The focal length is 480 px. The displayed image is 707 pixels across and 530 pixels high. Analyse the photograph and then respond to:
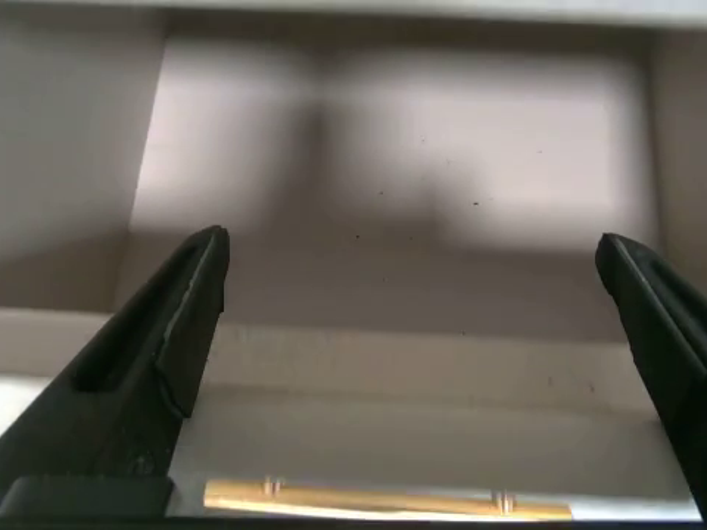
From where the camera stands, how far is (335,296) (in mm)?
278

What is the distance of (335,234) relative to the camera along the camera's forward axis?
285 millimetres

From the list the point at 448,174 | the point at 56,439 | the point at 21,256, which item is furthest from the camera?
the point at 448,174

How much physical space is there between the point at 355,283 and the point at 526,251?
0.332 ft

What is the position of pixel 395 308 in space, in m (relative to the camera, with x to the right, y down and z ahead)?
(0.024, 0.025, 0.273)

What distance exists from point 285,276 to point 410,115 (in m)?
0.13

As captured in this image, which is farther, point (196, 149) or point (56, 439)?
point (196, 149)

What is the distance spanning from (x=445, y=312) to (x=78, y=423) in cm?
21.7

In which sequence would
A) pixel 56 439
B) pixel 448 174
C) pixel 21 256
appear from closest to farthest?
pixel 56 439 → pixel 21 256 → pixel 448 174

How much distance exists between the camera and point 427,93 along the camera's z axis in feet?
1.02

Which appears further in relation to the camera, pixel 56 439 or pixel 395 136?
pixel 395 136

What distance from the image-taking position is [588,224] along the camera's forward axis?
0.913 ft

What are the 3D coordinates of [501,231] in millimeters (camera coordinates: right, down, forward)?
(87, -20, 279)

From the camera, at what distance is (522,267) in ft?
0.90

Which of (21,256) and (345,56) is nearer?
(21,256)

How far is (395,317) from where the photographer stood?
271 mm

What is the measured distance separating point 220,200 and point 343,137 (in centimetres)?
8.7

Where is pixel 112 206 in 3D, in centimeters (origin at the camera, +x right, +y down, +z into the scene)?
(-13.2, -3.2, 27.3)

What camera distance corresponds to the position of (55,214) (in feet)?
0.76

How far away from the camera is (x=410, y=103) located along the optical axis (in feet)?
1.02

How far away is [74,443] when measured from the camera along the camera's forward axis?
2.76 inches

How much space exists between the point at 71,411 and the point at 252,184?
0.23 m
